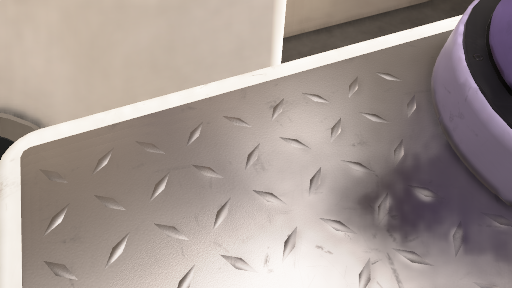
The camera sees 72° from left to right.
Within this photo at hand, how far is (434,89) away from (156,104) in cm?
18.3

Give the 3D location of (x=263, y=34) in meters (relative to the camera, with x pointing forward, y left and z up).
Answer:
(0.704, -0.015, 0.220)

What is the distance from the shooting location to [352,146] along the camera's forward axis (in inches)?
8.42

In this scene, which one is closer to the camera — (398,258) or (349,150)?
(398,258)

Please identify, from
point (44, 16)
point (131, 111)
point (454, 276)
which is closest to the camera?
point (454, 276)

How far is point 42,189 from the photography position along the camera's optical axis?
7.78 inches

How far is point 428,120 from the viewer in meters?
0.23

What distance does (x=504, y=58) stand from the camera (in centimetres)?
18.4

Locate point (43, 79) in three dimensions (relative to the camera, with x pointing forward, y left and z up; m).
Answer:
(0.607, 0.368, 0.112)

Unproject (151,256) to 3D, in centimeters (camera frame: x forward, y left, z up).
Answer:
(17.8, 5.3, -5.7)

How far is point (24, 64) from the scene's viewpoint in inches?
22.50

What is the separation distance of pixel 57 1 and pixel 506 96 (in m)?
0.56

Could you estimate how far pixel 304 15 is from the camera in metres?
1.59

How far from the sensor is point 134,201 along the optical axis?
19.4 centimetres

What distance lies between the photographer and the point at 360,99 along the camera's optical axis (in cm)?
23.4

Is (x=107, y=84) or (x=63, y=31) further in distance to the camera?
(x=107, y=84)

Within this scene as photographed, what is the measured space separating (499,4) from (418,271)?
16.2 centimetres

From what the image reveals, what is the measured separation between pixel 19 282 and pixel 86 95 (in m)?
0.56

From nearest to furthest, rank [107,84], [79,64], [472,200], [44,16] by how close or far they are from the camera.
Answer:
[472,200], [44,16], [79,64], [107,84]

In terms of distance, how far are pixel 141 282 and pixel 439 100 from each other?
0.20 meters

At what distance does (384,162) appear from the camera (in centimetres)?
20.8

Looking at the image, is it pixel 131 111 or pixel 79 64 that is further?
pixel 79 64

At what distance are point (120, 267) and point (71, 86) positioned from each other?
1.844 feet
